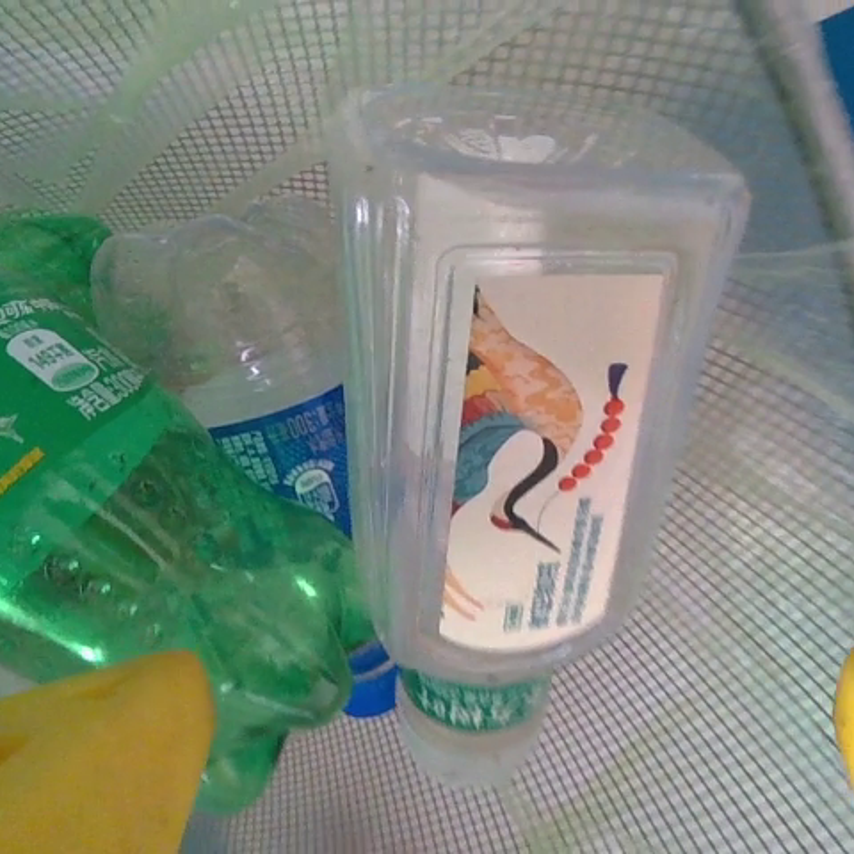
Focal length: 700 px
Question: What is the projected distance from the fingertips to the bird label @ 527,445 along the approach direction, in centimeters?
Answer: 2.9 centimetres along the approach axis.

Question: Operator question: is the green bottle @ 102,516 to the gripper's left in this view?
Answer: yes

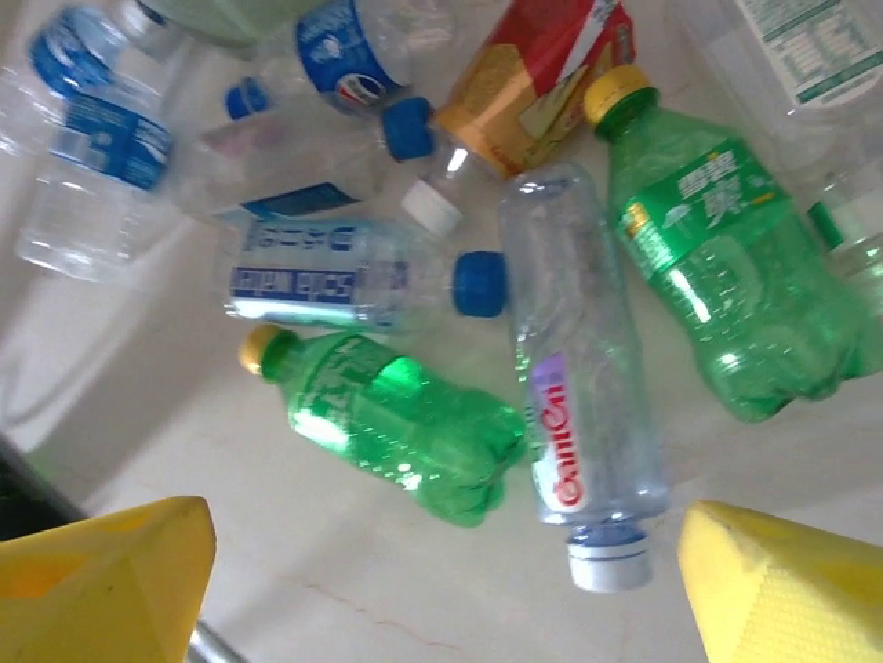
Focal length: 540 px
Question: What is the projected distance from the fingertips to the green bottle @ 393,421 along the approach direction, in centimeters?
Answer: 13.4 centimetres along the approach axis.

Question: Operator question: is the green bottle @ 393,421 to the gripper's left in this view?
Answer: yes

